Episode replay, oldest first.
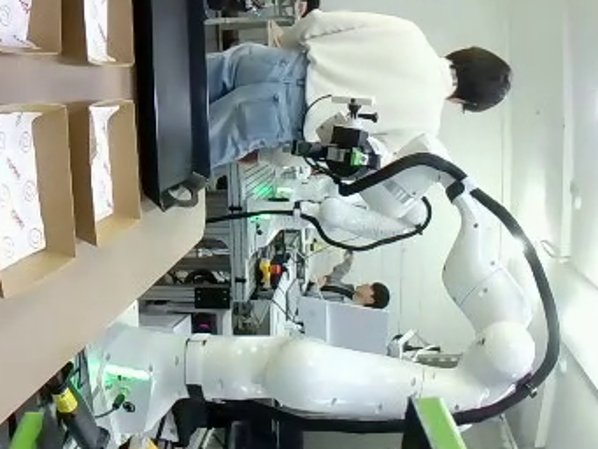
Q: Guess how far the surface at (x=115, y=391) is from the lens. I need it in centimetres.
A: 100.6
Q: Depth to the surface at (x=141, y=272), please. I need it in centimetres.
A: 81.8
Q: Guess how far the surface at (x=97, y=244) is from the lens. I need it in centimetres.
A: 61.1
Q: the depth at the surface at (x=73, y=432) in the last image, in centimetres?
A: 86.5
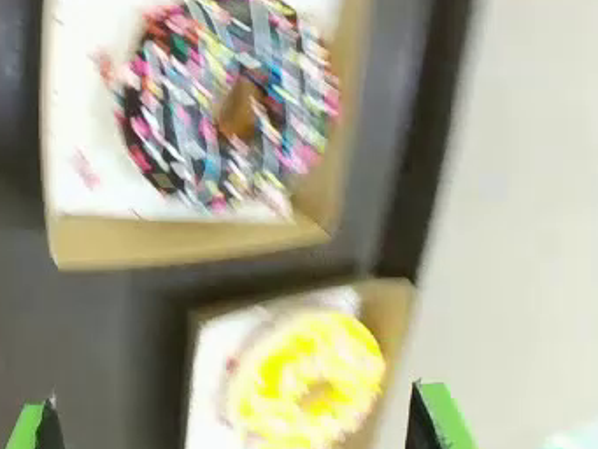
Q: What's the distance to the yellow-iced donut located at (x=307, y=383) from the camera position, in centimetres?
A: 34.0
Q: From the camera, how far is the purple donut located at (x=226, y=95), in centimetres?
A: 24.0
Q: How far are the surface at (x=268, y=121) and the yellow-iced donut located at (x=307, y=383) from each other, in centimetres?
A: 15.5
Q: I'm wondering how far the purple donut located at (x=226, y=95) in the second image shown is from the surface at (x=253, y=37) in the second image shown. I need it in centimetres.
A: 2.5
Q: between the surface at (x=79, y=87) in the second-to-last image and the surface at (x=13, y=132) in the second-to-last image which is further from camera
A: surface at (x=79, y=87) in the second-to-last image
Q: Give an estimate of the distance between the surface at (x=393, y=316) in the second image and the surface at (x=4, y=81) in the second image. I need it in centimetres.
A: 24.6
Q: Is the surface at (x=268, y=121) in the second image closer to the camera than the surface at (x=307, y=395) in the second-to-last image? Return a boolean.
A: True
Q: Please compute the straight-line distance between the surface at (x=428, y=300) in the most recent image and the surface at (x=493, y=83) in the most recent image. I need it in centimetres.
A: 14.8
